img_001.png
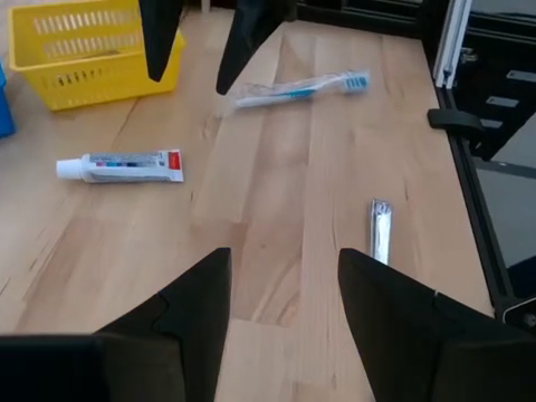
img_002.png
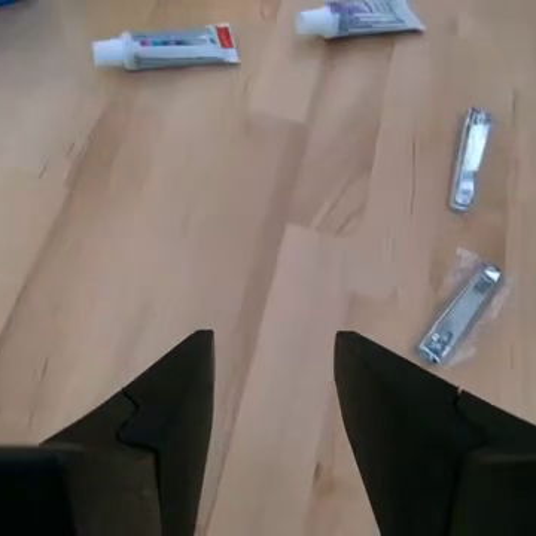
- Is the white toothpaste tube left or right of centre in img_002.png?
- left
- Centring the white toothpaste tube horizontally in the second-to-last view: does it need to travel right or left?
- right
